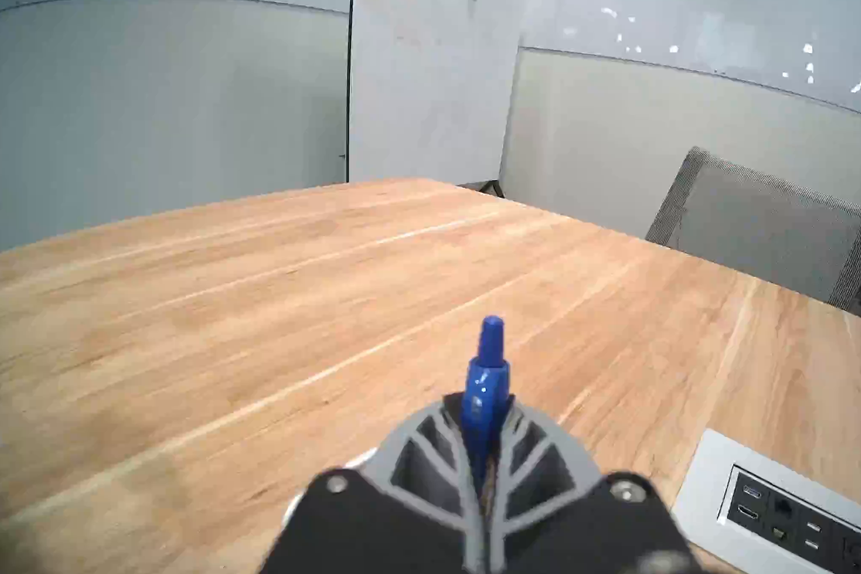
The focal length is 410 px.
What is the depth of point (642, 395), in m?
0.37
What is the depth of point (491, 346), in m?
0.12
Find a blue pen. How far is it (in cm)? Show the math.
Location: (487, 375)
Endpoints: (462, 399), (507, 407)
Size in the image = √((507 − 462)² + (407 − 399)²) = 46 px
Actual size ≈ 1.3 cm
Distance from the camera = focal length × actual size / size in the image = 410 × 1.3 / 46 = 11.6 cm
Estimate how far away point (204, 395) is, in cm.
29.2
